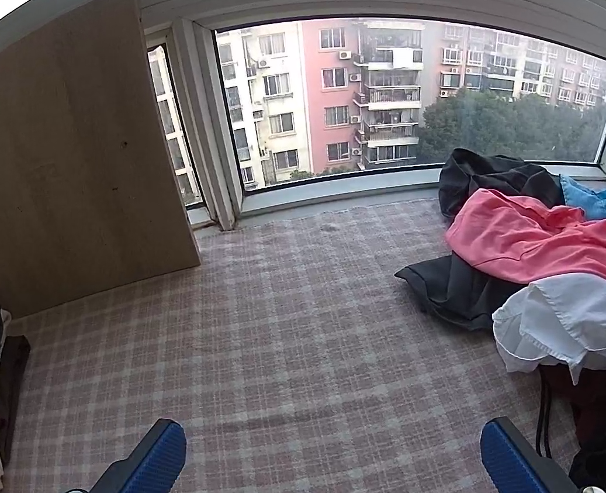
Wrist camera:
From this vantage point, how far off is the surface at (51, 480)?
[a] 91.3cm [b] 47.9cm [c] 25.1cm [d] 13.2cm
c

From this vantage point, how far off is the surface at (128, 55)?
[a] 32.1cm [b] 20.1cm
a

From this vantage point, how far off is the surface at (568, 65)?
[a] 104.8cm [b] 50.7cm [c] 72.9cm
b

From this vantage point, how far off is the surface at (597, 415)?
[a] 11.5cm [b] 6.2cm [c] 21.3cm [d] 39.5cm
c

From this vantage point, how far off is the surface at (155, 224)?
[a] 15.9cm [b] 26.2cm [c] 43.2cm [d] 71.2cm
c

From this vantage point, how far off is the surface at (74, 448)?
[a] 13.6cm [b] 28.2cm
b

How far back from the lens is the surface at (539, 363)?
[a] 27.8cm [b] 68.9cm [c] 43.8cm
a

